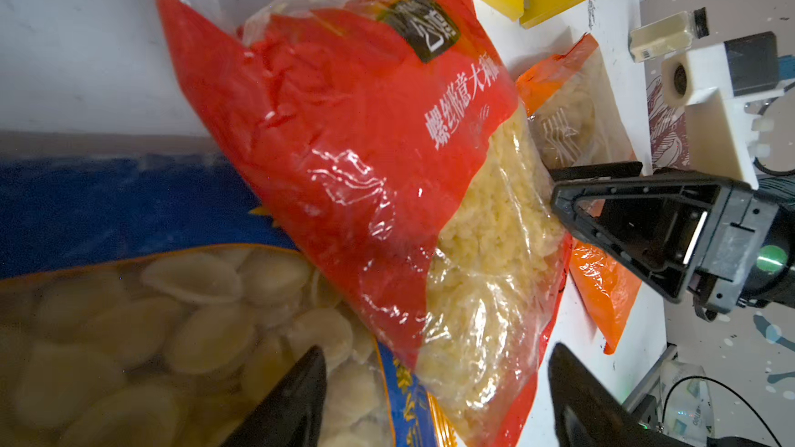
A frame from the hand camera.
With depth held fixed, what translation aligns the gripper with the blue-yellow bag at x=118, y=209? Roughly is fine. Don't use digits. Left: eight centimetres; up: five centimetres
